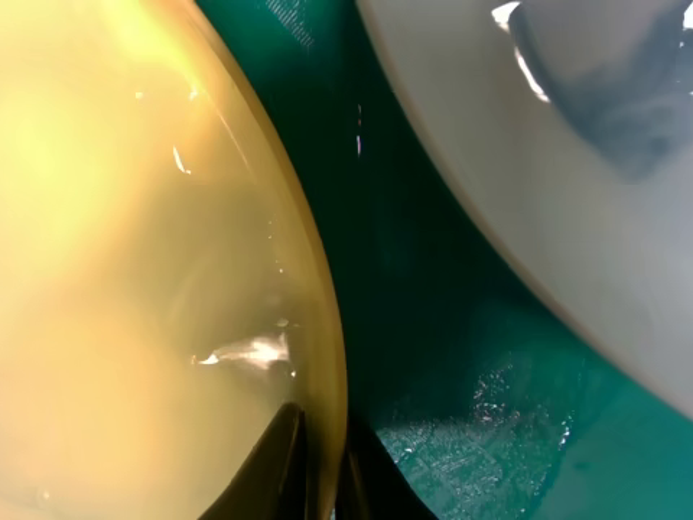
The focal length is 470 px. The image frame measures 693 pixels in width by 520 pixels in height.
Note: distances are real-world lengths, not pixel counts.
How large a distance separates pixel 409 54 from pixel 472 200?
24 millimetres

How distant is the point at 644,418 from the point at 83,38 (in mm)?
118

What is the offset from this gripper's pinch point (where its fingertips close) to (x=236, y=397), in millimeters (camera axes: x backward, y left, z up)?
(-1, 17, 6)

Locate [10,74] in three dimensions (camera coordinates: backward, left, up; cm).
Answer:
(-8.2, 6.2, 3.4)

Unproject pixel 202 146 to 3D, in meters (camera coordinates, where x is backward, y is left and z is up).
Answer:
(-0.082, 0.026, 0.020)

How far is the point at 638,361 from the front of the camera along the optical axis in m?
0.079

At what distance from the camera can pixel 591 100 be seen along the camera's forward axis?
0.225ft

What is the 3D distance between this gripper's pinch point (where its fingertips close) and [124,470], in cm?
5.0

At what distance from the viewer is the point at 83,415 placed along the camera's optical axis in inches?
4.05

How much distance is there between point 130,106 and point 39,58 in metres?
0.019

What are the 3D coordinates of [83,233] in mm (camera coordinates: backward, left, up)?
(-89, 52, 5)

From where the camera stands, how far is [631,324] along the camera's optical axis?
7.8 centimetres

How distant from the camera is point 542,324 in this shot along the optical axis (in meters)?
0.081

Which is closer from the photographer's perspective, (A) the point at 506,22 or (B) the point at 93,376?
(A) the point at 506,22

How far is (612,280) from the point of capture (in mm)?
76

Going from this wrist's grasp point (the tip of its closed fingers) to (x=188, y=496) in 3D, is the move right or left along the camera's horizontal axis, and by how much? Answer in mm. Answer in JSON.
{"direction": "left", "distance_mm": 31}

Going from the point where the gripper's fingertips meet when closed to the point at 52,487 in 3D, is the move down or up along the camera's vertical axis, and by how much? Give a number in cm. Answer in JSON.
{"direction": "down", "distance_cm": 2.2}

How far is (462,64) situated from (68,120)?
0.070 m

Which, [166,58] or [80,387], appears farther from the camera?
[80,387]

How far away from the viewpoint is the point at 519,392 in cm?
8.7

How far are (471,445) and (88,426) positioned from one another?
84 mm

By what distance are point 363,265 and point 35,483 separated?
0.101 m

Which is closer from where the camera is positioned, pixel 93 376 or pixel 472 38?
pixel 472 38

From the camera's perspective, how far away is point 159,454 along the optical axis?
103 mm

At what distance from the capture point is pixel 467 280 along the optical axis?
0.081m
